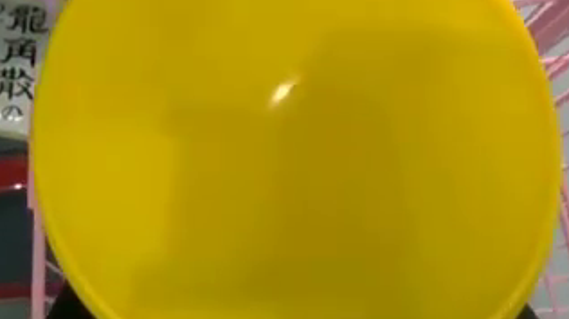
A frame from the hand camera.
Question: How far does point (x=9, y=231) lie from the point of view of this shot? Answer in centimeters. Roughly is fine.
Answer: 92 cm

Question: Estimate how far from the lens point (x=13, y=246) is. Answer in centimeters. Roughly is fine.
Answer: 91 cm

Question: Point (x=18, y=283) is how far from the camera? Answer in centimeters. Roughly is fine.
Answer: 92 cm

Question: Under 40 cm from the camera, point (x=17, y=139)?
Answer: nope

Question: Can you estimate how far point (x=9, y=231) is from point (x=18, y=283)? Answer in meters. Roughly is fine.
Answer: 0.08 m

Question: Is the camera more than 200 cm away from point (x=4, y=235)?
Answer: nope

